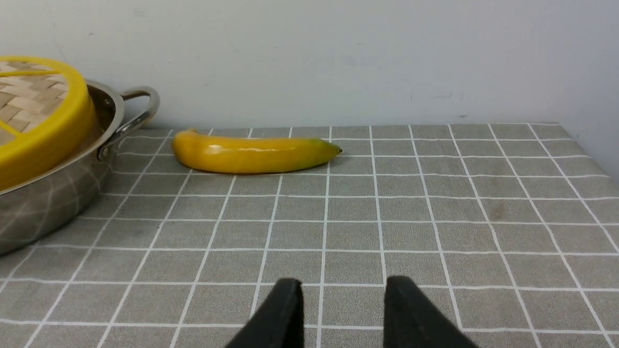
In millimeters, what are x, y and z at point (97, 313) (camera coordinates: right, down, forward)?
(-149, 99, 344)

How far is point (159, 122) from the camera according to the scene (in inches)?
23.94

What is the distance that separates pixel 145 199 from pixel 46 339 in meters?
0.164

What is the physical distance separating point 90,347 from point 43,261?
0.359 feet

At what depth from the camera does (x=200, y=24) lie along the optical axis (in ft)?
1.766

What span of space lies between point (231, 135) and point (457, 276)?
325 millimetres

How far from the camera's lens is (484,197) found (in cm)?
44.9

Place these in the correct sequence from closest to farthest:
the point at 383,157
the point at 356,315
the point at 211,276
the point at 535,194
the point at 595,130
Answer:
the point at 356,315 → the point at 211,276 → the point at 535,194 → the point at 383,157 → the point at 595,130

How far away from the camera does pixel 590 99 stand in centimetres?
57.1

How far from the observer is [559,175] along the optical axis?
0.478 m

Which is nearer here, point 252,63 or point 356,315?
point 356,315

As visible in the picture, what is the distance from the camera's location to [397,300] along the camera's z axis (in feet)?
0.332

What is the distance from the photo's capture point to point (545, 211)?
1.404 ft

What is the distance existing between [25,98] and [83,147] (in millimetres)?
63

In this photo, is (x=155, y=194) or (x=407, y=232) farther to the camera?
(x=155, y=194)

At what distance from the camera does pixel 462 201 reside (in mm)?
445

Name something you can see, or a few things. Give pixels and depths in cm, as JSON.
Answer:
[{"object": "banana", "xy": [255, 152], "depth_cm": 48.2}]

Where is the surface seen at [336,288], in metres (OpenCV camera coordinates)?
(0.020, 0.086, 0.355)
